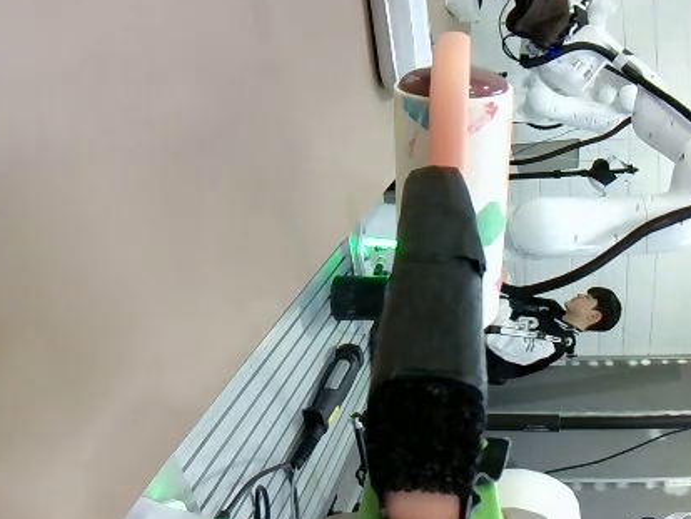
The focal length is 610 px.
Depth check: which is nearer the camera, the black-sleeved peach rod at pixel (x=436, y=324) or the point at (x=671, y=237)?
The black-sleeved peach rod at pixel (x=436, y=324).

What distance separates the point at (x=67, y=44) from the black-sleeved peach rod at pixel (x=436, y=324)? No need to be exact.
27 cm.

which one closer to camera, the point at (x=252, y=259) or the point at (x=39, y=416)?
The point at (x=39, y=416).

